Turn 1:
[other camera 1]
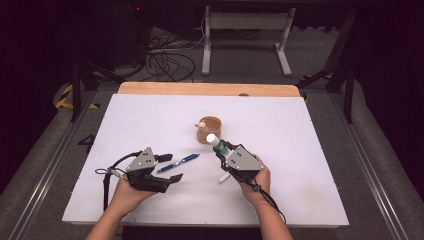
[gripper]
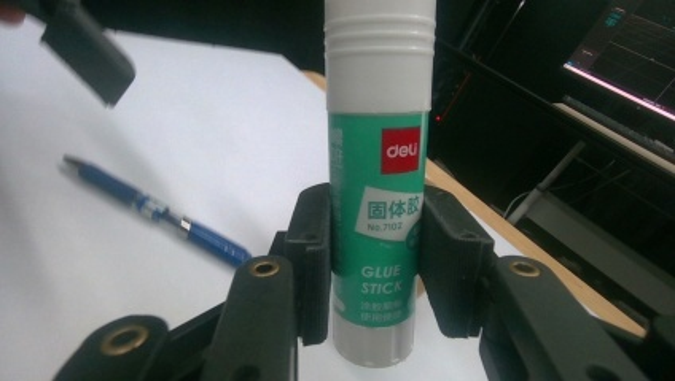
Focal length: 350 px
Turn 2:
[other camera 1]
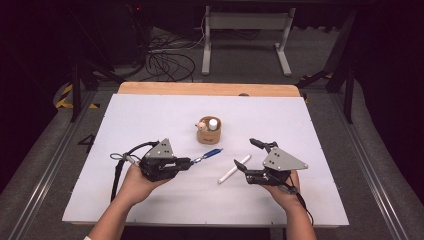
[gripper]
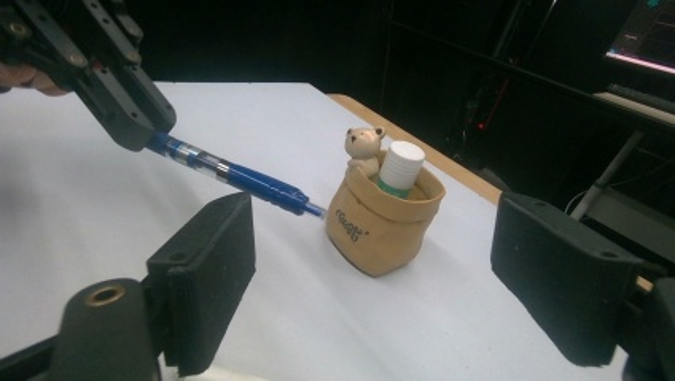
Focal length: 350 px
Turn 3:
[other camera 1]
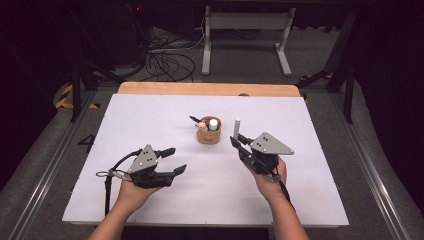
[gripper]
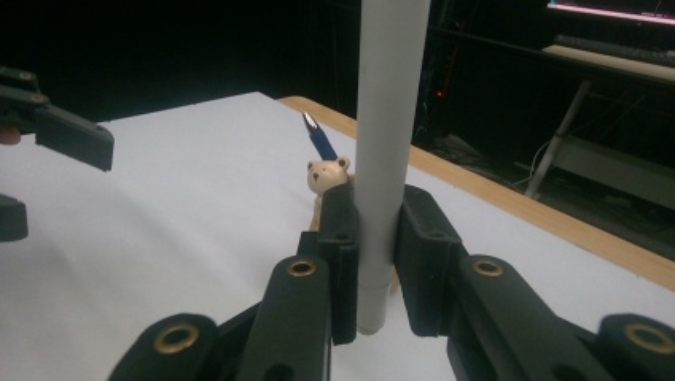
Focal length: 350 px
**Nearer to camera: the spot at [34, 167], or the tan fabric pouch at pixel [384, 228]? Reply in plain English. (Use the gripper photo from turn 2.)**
Of the spot at [34, 167] and the tan fabric pouch at pixel [384, 228], the camera is closer to the tan fabric pouch at pixel [384, 228].

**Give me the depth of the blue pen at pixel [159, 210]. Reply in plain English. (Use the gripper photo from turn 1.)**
From where the picture was taken, the blue pen at pixel [159, 210] is about 22 centimeters away.

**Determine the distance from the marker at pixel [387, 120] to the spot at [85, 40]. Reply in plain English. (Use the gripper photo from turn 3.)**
Between the marker at pixel [387, 120] and the spot at [85, 40], the distance is 106 centimeters.

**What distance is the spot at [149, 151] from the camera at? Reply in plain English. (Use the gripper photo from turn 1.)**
The estimated depth of the spot at [149, 151] from the camera is 27 centimeters.

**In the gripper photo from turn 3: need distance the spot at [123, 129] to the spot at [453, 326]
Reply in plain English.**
The segment joining the spot at [123, 129] and the spot at [453, 326] has a length of 50 centimeters.

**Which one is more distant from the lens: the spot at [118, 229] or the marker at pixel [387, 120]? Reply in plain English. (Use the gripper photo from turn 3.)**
Of the spot at [118, 229] and the marker at pixel [387, 120], the camera is farther from the spot at [118, 229].

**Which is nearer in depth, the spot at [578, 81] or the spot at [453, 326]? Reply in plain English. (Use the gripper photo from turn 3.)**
Measured from the camera, the closer of the spot at [578, 81] and the spot at [453, 326] is the spot at [453, 326].

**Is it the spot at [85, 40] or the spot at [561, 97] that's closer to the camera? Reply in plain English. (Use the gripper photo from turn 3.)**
Comparing the spot at [85, 40] with the spot at [561, 97], the nearer to the camera is the spot at [85, 40].

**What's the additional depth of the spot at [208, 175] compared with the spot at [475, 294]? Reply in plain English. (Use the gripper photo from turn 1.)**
How much farther the spot at [208, 175] is than the spot at [475, 294] from the camera: 20 centimeters.

